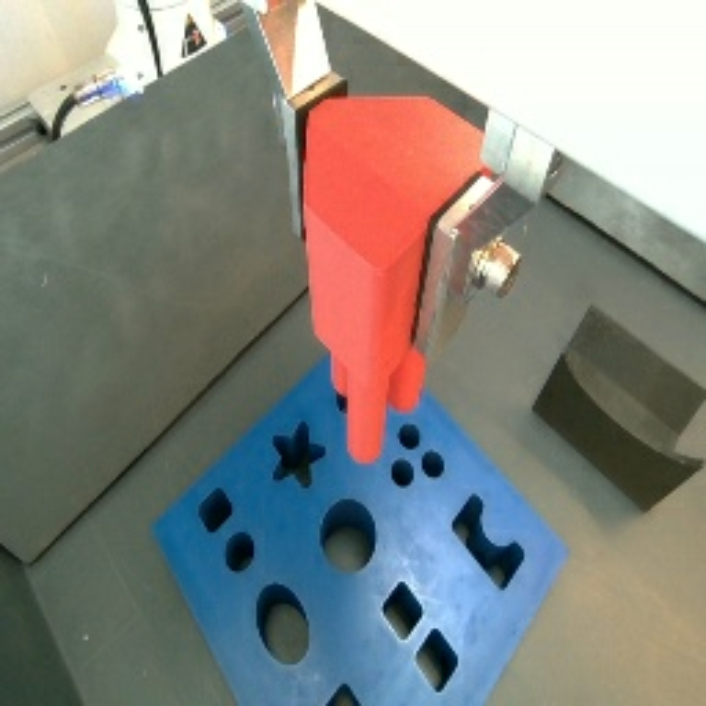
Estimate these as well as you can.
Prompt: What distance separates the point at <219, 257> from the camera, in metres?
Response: 0.43 metres

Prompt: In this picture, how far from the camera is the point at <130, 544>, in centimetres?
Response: 37 centimetres

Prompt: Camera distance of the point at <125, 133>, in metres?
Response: 0.37 metres

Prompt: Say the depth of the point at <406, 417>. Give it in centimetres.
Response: 37 centimetres

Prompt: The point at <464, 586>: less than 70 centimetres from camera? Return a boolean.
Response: true

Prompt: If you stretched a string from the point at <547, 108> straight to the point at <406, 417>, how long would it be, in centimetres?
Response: 31 centimetres

